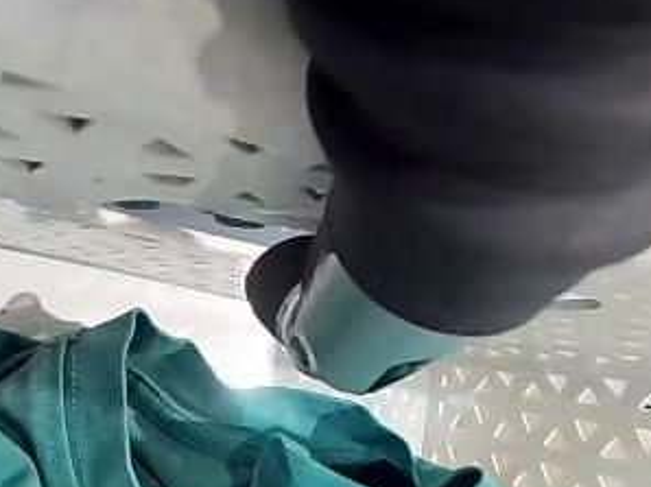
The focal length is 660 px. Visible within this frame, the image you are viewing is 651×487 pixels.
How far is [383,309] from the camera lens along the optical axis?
84 millimetres

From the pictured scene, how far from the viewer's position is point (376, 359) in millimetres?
99

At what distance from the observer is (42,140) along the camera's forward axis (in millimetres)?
87

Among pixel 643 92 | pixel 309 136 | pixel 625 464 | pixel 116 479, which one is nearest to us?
pixel 643 92

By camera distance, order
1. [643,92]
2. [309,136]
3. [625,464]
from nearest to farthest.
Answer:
[643,92]
[309,136]
[625,464]

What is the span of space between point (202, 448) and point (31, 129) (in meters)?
0.102

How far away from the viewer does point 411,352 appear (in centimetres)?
9.4

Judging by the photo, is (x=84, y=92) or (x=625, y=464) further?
(x=625, y=464)

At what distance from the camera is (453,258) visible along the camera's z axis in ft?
0.230

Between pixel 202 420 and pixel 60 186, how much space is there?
0.074 meters

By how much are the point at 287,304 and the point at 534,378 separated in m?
0.156

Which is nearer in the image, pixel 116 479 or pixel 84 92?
pixel 84 92

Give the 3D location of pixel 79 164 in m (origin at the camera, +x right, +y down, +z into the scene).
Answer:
(-0.037, -0.012, 0.097)

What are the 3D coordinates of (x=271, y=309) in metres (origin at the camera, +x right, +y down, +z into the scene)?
(-0.010, 0.012, 0.125)

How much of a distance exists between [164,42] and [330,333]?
0.165 ft

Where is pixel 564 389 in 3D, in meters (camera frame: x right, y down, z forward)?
(0.080, 0.049, 0.231)

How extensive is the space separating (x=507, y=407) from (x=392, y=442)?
3.28 inches

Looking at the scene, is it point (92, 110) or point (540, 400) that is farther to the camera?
point (540, 400)

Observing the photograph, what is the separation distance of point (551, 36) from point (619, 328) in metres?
0.142

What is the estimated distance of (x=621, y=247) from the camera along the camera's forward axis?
70mm

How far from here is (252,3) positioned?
0.060 m

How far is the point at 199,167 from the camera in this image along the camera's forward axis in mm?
89

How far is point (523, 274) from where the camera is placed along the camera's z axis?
0.232 ft
